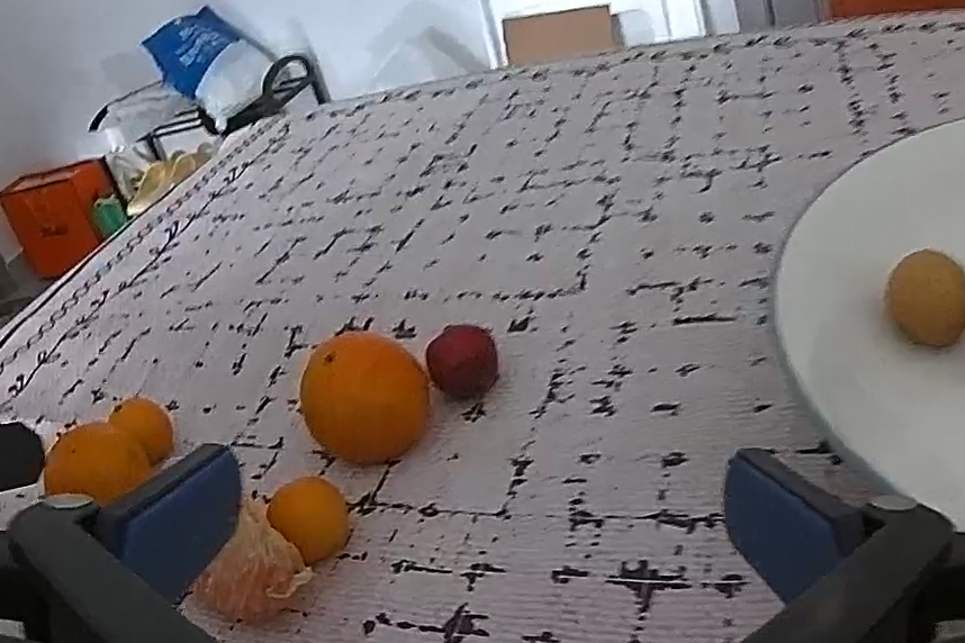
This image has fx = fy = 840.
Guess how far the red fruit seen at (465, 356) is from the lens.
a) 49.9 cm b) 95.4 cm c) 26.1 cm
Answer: c)
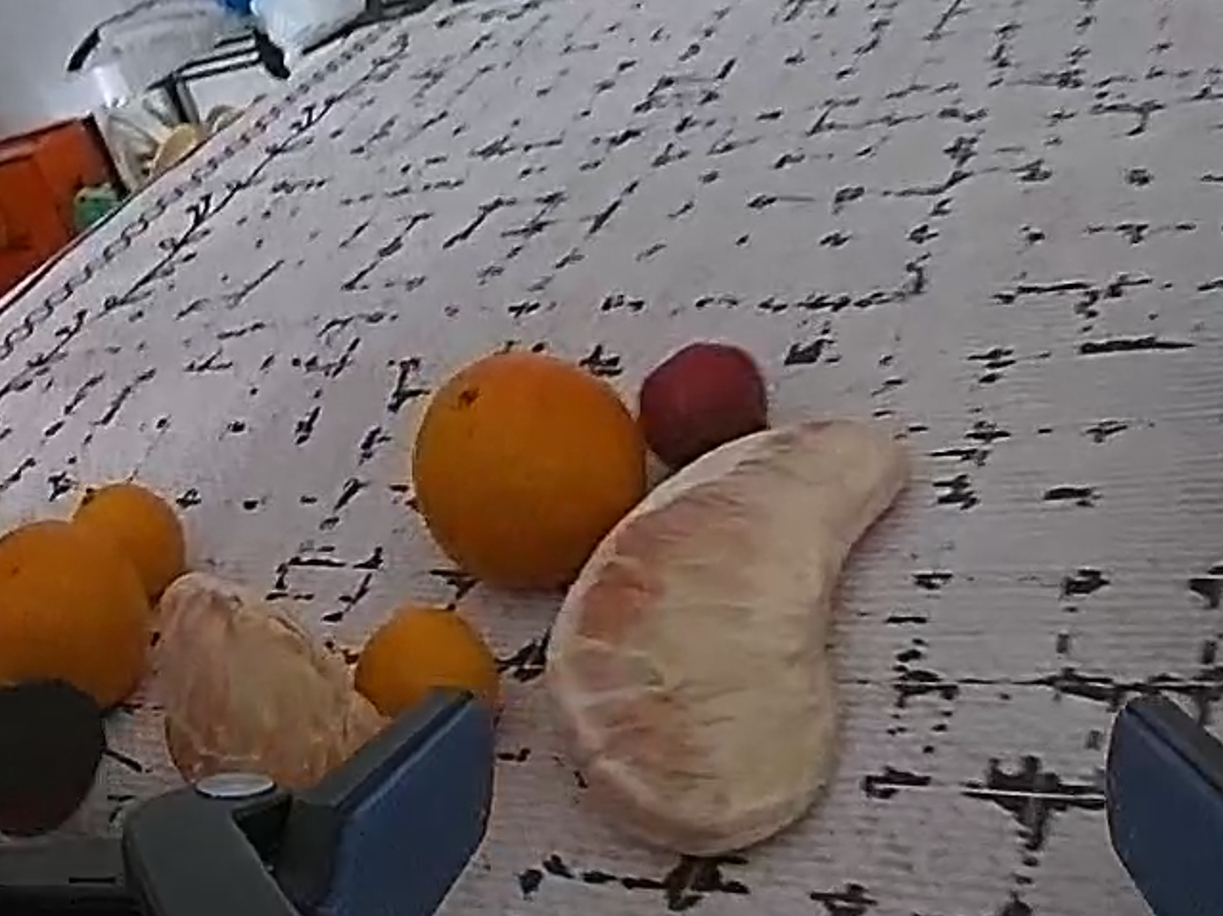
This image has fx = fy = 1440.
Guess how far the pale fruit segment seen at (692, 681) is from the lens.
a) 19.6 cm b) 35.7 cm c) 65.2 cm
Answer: a)
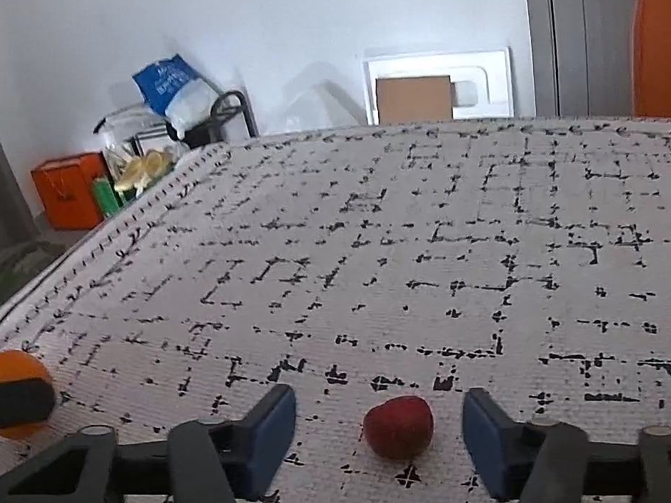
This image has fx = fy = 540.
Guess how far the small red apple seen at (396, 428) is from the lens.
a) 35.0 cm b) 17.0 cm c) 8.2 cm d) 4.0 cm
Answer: b)
